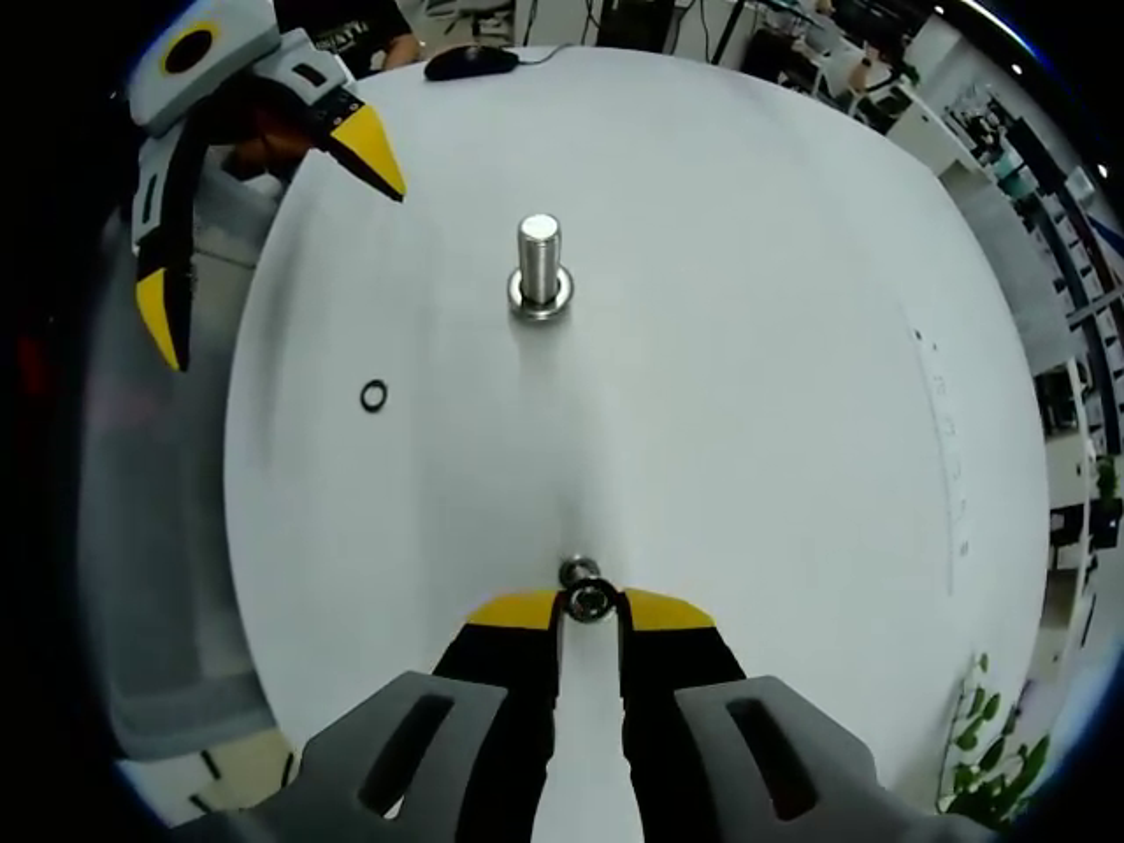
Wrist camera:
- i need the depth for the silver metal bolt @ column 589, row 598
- approx. 11.9cm
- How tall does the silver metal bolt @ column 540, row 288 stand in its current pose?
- approx. 6.6cm
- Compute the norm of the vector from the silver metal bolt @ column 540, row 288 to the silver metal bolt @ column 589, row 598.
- approx. 14.1cm
